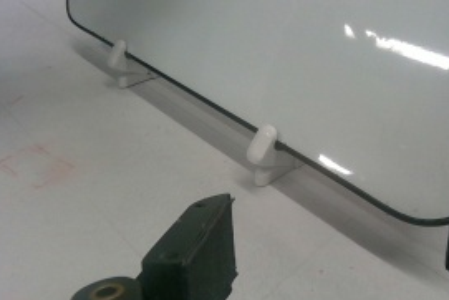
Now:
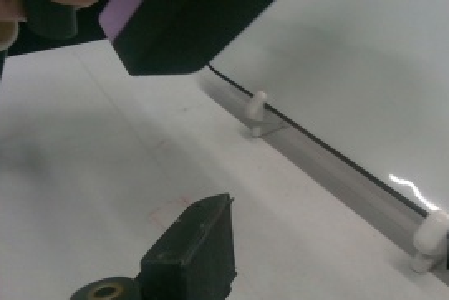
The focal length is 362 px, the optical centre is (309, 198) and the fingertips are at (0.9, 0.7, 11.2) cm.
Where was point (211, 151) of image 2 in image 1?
[73, 103]
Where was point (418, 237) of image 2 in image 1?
[250, 151]
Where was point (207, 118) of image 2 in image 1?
[72, 73]
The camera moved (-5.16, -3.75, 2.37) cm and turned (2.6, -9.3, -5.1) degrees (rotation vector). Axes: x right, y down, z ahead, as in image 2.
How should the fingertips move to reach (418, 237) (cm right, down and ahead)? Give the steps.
Same point in image 1: (250, 151)
Lens distortion: small
Corrected for the turn = (250, 151) rotated by (-2.6, 9.3, 5.1) degrees = (313, 166)
Disparity in x = 313 - 418 = -105 px
Pixels from centre = 313 - 309 = 4 px
Depth = (focal length × move right - pixels from centre × move ahead) / disparity = (362 × (-5.16) - 4 × 2.37) / (-105) = (-1867.92 - 9.48) / (-105) = -1877.4 / (-105) = 17.9 cm
Right of the camera = (x - centre x) × depth / focal length = (418 - 309) × 17.9 / 362 = 5.4 cm
Down from the camera = (y - centre y) × depth / focal length = (237 - 198) × 17.9 / 362 = 1.9 cm
Offset = (right, down, depth) - fingertips = (5.4, 1.9, 17.9) - (0.9, 0.7, 11.2) = (4.5, 1.2, 6.7) cm
If I closed now, would that point be between the fingertips? no
